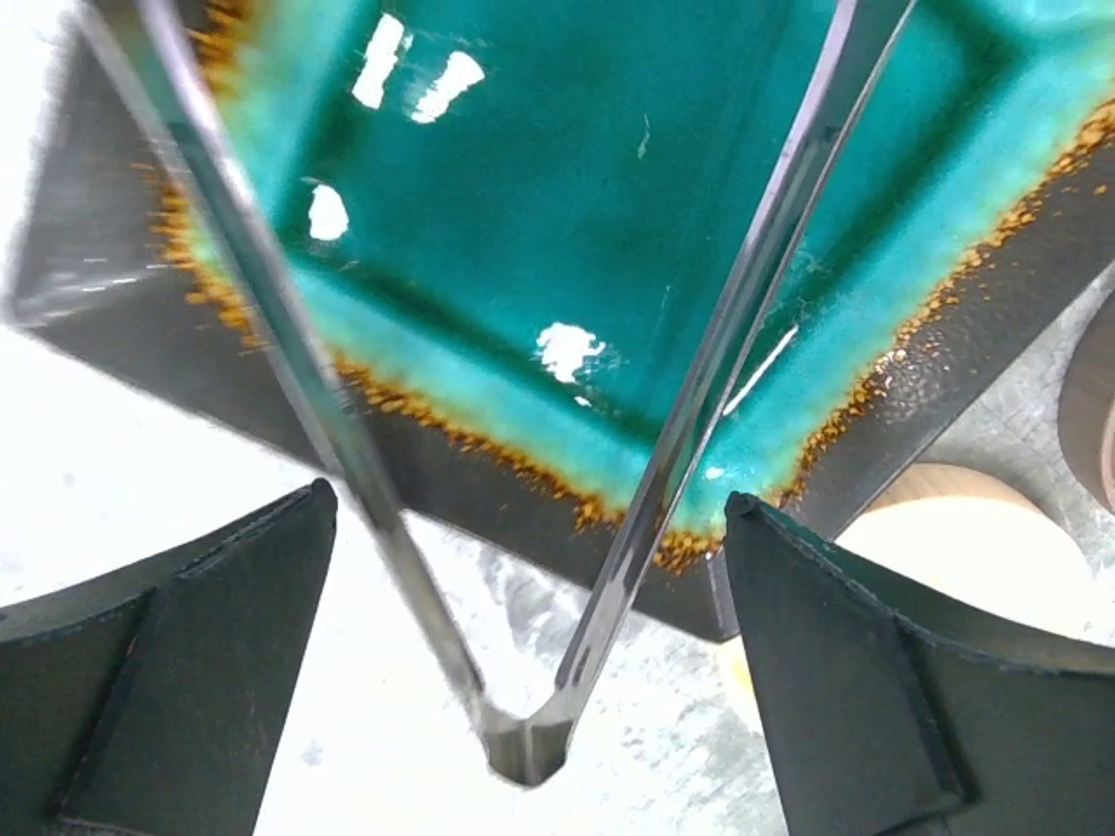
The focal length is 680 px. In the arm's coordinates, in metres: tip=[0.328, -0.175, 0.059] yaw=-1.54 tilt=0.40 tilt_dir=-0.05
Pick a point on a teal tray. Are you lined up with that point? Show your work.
Teal tray: pixel (1021, 331)
Where the gripper would land: (529, 428)
Offset right in the picture ~ 0.118 m
Offset up in the picture ~ 0.029 m
Picture right, in the arm's axes = (cos(yaw), sin(yaw)) = (cos(-1.54), sin(-1.54)) = (0.031, -1.000)
Picture up, in the arm's axes = (-sin(yaw), cos(yaw)) = (1.000, 0.031)
Move = offset right * picture right + offset up * picture up = 0.118 * (0.031, -1.000) + 0.029 * (1.000, 0.031) = (0.033, -0.117) m
New position = tip + move = (0.328, -0.175) + (0.033, -0.117) = (0.361, -0.292) m
Distance to move = sqrt(0.033**2 + (-0.117)**2) = 0.122 m
Lined up (within 0.02 m)? 0.122 >= 0.02, so no
